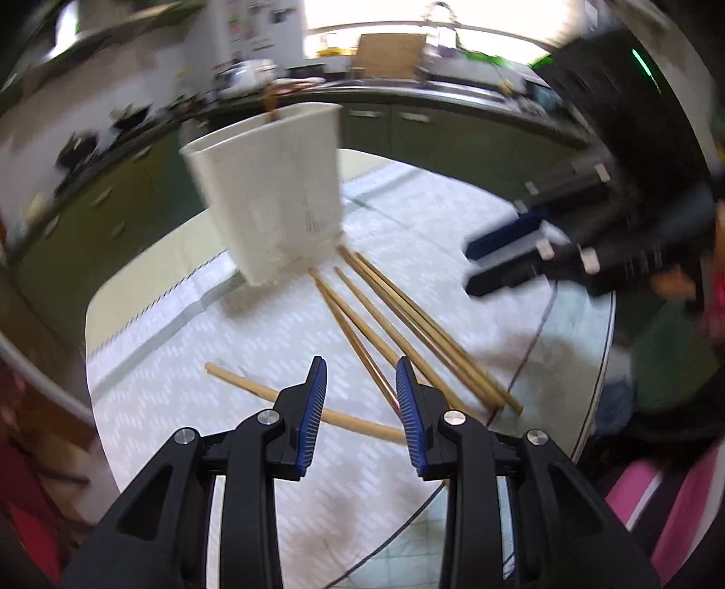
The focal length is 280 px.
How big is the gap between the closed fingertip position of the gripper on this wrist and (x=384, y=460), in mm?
92

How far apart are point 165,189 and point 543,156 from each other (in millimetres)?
1838

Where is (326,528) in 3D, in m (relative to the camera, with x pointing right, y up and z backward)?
(-0.022, -0.156, -0.139)

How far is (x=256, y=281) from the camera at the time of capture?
0.283 meters

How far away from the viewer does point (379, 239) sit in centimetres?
32.6

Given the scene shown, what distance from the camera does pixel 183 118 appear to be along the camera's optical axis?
1.129 metres

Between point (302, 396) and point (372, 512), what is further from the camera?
point (372, 512)

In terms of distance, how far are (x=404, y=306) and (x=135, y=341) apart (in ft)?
1.003

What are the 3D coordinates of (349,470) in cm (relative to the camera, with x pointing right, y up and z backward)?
(-0.8, -12.1, -16.8)

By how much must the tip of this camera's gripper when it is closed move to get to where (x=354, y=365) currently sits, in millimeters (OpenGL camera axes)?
(-4, -21, -93)

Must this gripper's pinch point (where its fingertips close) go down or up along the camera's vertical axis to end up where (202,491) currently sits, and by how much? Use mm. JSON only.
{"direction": "down", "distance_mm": 17}

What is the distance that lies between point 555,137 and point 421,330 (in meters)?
0.772

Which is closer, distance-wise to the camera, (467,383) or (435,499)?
(435,499)

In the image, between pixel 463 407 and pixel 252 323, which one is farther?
pixel 252 323

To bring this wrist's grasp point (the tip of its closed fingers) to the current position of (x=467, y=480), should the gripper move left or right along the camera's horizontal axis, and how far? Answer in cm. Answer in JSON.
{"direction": "right", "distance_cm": 2.6}

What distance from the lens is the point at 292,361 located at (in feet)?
0.748

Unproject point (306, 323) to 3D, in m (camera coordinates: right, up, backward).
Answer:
(-0.050, -0.024, -0.253)

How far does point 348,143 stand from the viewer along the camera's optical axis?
3.011 feet

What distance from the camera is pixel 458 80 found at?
94.8 centimetres

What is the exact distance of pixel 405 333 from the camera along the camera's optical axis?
0.241m

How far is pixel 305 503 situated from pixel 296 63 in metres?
1.873

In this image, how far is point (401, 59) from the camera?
964 mm

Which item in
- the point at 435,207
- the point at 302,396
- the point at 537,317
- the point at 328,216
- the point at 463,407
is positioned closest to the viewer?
the point at 302,396

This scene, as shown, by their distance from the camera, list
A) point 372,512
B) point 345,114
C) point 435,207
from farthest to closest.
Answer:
point 345,114
point 435,207
point 372,512

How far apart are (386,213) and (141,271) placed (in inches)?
14.72

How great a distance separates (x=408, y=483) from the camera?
0.523 feet
